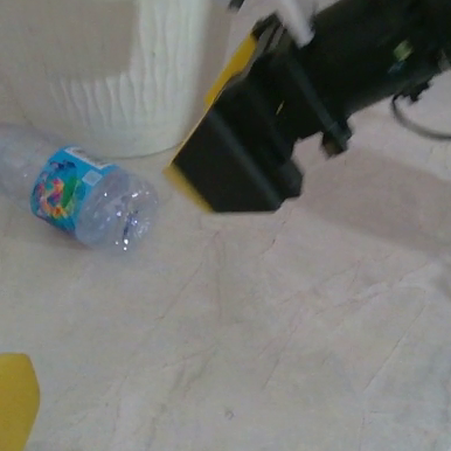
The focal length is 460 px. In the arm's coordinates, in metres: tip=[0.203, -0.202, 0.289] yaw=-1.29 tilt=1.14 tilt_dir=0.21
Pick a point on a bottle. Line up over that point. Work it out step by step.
Bottle: at (88, 196)
Going straight down, the gripper lands: below the picture
Gap right in the picture: about -0.109 m
Gap up in the picture: about 0.201 m
Picture right, in the arm's axes = (cos(yaw), sin(yaw)) = (cos(-1.29), sin(-1.29)) = (0.277, -0.961)
Picture up, in the arm's axes = (-sin(yaw), cos(yaw)) = (0.961, 0.277)
Move = gap right * picture right + gap up * picture up = -0.109 * (0.277, -0.961) + 0.201 * (0.961, 0.277) = (0.163, 0.160) m
New position = tip + move = (0.203, -0.202) + (0.163, 0.160) = (0.366, -0.042) m
Length of the move = sqrt(0.163^2 + 0.160^2) = 0.228 m
Lined up to begin with (within 0.02 m)? 0.228 >= 0.02, so no
